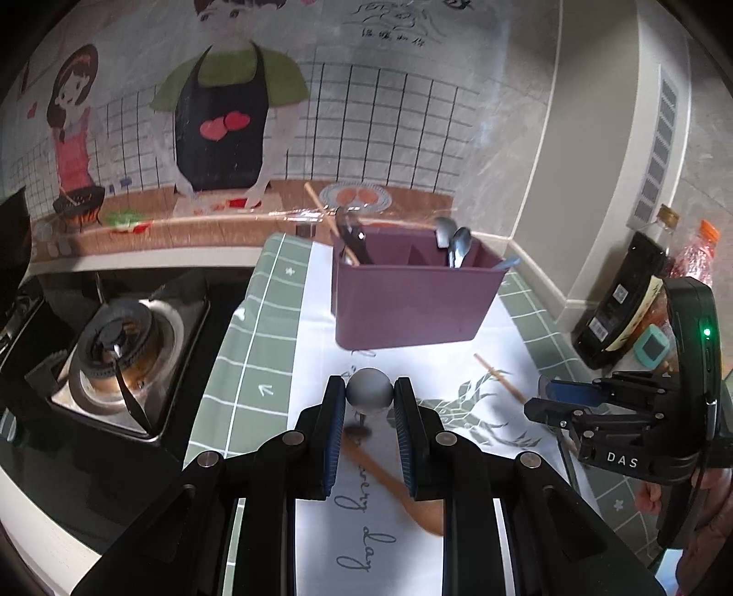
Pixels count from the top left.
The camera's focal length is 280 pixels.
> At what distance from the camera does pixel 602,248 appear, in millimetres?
~299 mm
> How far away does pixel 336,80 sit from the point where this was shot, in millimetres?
~306 mm
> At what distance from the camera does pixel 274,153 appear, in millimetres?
~370 mm
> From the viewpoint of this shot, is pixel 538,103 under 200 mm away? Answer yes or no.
No
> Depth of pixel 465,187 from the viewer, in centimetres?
~43.5 cm
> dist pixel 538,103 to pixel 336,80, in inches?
~13.6 in
